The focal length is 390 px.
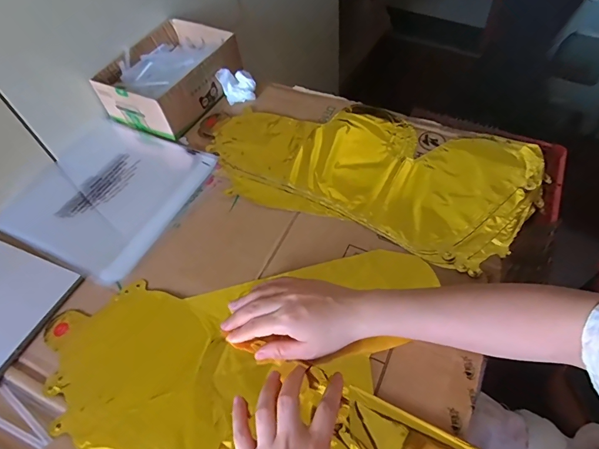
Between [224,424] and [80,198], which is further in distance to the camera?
[80,198]

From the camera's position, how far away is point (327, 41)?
1278mm

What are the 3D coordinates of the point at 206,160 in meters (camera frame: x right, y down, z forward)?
(-0.127, -0.088, 0.556)

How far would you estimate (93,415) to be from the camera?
0.376 meters

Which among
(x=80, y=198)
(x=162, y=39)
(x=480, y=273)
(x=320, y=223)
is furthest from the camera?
(x=162, y=39)

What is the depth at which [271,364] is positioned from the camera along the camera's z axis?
1.293 feet

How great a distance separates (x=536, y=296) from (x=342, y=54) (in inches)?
70.81

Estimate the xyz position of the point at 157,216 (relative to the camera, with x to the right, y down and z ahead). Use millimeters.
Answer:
(-178, -10, 511)

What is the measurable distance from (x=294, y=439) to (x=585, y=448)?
369 millimetres

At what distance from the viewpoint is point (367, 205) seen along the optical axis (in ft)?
1.598

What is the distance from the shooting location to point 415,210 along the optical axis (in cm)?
49.2

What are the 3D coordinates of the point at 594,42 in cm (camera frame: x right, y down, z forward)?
(132.7, -82.1, 169.2)

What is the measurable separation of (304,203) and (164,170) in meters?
0.206

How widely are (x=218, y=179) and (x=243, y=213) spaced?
69 mm

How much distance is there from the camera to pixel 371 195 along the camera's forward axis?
499 millimetres

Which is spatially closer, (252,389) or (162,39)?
(252,389)

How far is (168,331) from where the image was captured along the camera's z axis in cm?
41.8

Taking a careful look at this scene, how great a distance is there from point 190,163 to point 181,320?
228mm

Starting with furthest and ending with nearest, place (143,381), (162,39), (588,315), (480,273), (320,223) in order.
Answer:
(162,39) → (320,223) → (480,273) → (143,381) → (588,315)

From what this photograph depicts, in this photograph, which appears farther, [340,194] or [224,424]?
[340,194]

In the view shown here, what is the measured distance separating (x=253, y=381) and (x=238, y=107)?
0.413 meters

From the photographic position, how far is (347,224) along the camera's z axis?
0.478 meters

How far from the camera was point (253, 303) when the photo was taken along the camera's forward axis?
1.292 ft
